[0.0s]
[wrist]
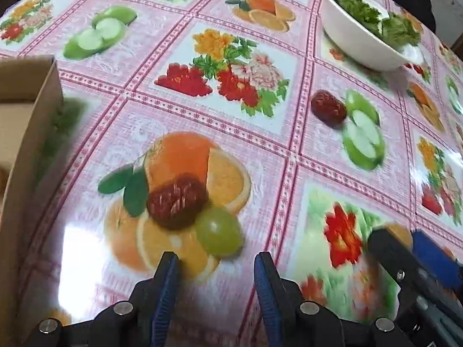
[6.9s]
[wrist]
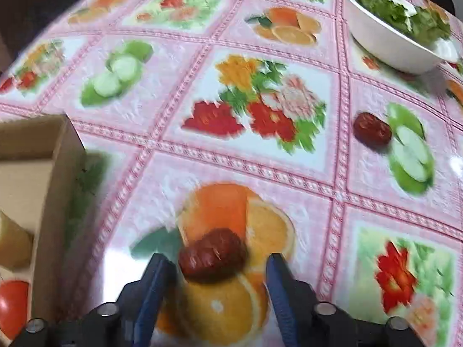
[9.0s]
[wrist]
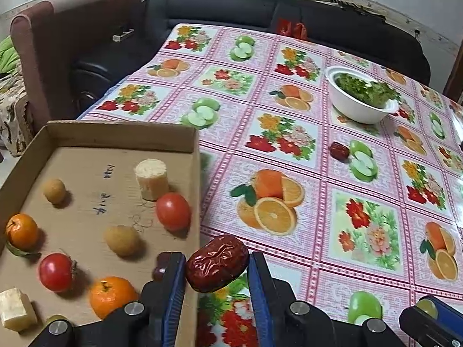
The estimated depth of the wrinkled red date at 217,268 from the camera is 112 mm.
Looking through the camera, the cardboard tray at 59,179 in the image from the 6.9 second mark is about 119 mm away.
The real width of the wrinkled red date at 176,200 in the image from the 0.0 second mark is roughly 31 mm.
